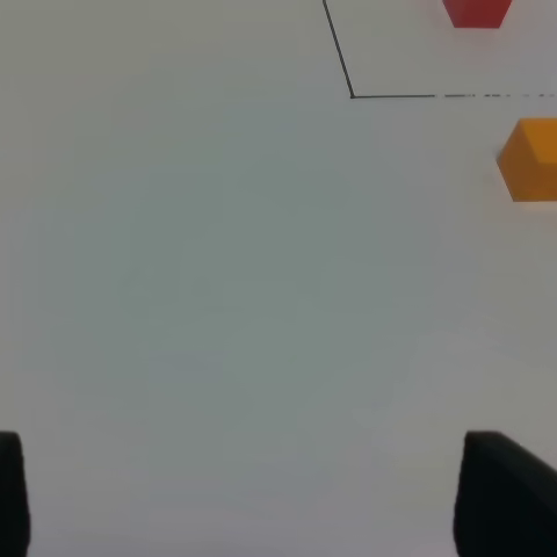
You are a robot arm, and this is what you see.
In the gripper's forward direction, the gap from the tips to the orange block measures 35.0 centimeters.
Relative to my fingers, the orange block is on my right.
